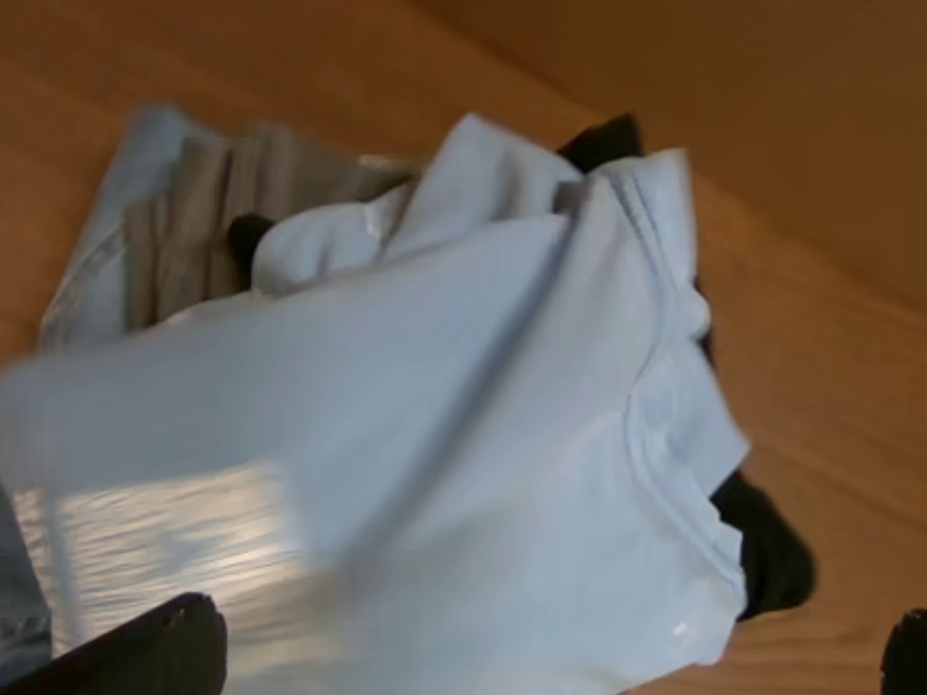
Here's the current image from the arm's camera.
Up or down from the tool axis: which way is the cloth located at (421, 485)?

down

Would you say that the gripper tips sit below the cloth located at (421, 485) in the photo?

yes

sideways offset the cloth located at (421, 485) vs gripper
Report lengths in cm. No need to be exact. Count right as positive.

-5

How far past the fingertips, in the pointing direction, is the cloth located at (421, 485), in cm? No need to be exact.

12

